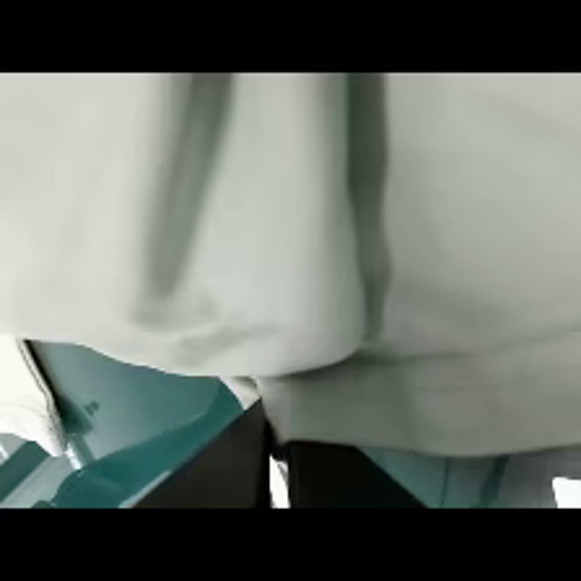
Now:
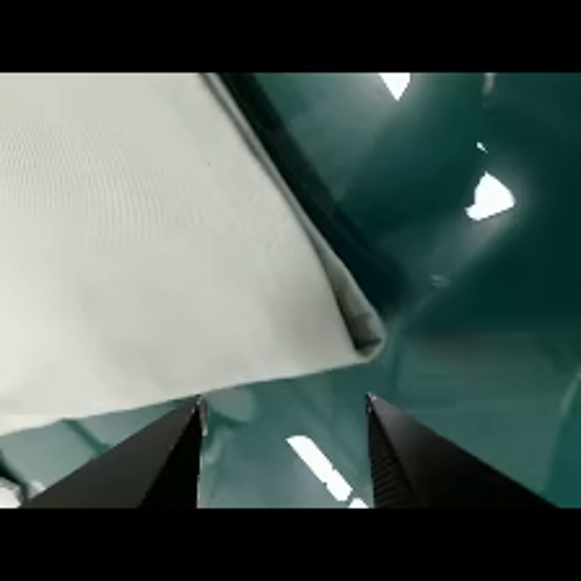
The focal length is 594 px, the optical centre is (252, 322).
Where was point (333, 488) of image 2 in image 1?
out of view
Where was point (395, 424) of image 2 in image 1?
on the gripper
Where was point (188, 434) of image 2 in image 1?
on the gripper
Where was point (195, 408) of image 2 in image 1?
on the gripper
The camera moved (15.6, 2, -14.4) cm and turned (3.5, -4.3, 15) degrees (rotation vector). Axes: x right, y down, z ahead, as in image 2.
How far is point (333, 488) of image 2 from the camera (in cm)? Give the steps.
Match in image 1: out of view, so can't triangulate
Depth ≈ 23.9 cm
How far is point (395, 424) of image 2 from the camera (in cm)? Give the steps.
Match in image 1: it moves with the camera, so can't triangulate
Depth ≈ 14.0 cm
